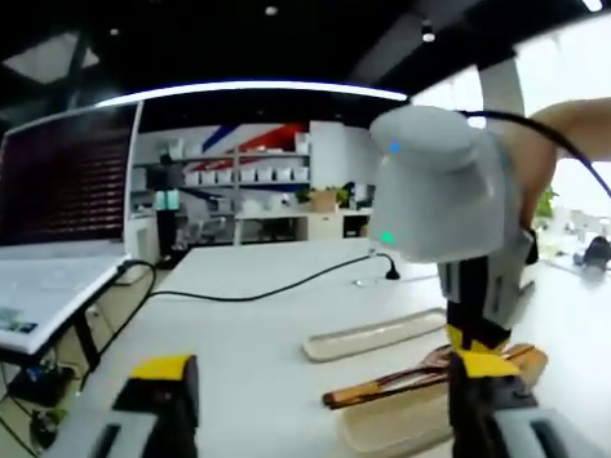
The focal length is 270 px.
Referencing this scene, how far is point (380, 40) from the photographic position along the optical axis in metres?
2.425

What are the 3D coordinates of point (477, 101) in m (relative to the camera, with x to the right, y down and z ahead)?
(2.125, -1.649, 2.626)

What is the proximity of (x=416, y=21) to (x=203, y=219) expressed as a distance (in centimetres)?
427.6

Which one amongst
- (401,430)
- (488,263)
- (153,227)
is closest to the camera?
(488,263)

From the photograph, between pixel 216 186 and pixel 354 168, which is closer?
pixel 216 186

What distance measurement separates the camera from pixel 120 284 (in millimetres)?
2763

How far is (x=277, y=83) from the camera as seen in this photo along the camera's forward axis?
134.62 inches

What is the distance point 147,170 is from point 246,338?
375.0cm

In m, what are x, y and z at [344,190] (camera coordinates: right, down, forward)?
(0.502, -0.508, 3.483)

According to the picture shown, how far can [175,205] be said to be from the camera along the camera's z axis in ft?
11.589

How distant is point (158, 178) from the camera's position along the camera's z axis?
3317mm

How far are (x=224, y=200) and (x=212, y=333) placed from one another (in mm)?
4685

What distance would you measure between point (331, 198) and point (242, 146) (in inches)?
107.28

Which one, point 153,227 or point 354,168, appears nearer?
point 153,227

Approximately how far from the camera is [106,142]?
316 mm

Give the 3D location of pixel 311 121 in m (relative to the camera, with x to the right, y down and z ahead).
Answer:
(0.106, -2.170, 5.178)

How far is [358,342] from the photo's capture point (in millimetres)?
330

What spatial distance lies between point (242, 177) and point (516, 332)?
4.939 m

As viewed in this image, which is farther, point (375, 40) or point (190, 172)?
point (190, 172)

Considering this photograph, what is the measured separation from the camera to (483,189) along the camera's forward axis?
0.087 m

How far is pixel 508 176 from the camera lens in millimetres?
99

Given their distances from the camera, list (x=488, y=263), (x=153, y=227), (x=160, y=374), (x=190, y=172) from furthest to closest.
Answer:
(x=190, y=172) > (x=153, y=227) > (x=488, y=263) > (x=160, y=374)

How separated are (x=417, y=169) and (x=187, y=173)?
17.107 ft
